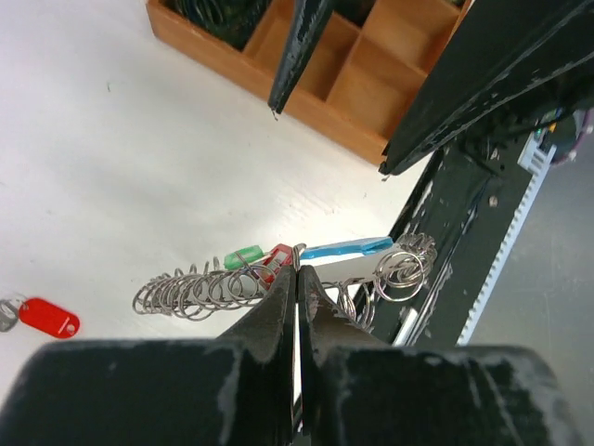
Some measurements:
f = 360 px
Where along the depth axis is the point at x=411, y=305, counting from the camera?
38.3 centimetres
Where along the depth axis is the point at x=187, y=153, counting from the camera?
34.2 centimetres
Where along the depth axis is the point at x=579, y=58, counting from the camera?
7.9 centimetres
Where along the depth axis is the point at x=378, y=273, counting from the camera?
15.7 centimetres
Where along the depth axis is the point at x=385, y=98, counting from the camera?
39.1 centimetres
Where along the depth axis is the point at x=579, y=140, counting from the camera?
44.8 centimetres
